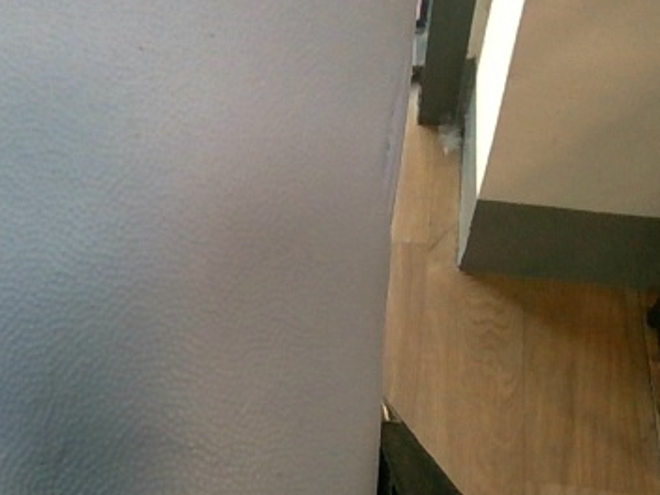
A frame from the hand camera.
Q1. Any idea how far point <29, 312> is from point <370, 321>?
Options: 3.3 centimeters | 11.6 centimeters | 5.0 centimeters | 7.7 centimeters
A1. 3.3 centimeters

Q2. distance from camera to point <139, 173>?
Options: 6.2 centimeters | 12.7 centimeters
A2. 6.2 centimeters

Q3. From where this photo was taken, how far away is point <229, 439>?
Options: 13.7 centimeters | 9.5 centimeters | 6.6 centimeters | 4.6 centimeters
A3. 6.6 centimeters

Q4. i need the depth for point <332, 458>
Options: 7.1 centimeters | 14.6 centimeters
A4. 7.1 centimeters

Q5. For this image, determine the depth of point <135, 302>.
Options: 6.2 centimeters | 4.0 centimeters
A5. 6.2 centimeters

Q6. Range to point <370, 321>?
Options: 45.8 centimeters | 13.9 centimeters | 7.6 centimeters | 25.2 centimeters
A6. 7.6 centimeters

